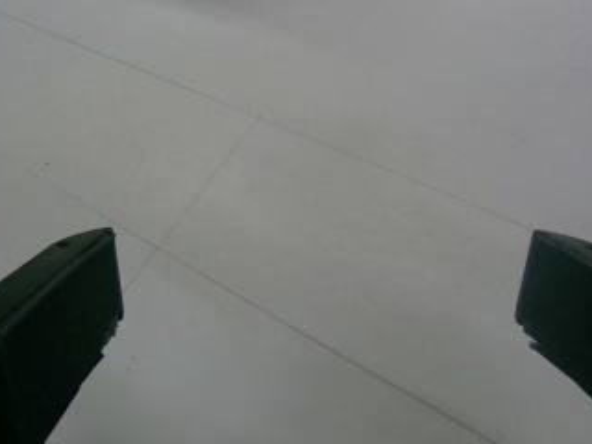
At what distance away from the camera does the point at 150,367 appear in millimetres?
169

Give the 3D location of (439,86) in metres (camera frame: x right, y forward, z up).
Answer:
(0.082, 0.232, 0.078)

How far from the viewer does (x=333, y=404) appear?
0.523 feet

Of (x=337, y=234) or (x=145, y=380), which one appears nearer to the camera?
(x=145, y=380)

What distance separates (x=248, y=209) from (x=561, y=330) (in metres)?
0.145

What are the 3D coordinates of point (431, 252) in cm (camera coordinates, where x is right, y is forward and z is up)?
(6.2, 18.7, -1.4)

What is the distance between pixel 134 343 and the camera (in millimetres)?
174

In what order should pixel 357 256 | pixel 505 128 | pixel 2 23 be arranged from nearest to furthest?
pixel 357 256, pixel 505 128, pixel 2 23

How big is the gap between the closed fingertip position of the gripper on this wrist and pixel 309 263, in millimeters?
76

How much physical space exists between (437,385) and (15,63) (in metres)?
0.318

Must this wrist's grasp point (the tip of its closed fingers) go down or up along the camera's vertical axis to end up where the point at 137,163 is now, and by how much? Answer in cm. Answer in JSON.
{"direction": "up", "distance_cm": 3.9}

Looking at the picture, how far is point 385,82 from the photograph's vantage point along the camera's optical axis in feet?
0.775

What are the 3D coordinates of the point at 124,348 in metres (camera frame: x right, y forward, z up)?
(-0.075, 0.173, -0.055)

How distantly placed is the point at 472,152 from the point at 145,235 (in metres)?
0.172

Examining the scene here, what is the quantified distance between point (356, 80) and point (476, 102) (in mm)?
68

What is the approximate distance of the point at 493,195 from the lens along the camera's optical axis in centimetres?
19.9

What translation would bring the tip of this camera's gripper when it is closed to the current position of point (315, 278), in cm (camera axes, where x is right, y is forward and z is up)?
(0.4, 7.1, -1.9)

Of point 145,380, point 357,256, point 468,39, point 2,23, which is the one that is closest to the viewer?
point 145,380

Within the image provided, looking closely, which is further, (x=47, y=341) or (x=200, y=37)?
(x=200, y=37)

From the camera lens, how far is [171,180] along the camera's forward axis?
0.213 metres

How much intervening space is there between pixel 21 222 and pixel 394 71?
8.85 inches

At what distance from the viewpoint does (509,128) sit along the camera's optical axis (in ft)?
0.711

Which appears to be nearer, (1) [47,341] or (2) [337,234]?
(1) [47,341]

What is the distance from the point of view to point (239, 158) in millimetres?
216

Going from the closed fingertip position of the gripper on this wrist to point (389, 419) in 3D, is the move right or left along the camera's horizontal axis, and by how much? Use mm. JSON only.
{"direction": "right", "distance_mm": 32}

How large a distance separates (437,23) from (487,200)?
0.129m

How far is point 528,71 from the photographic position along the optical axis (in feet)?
0.768
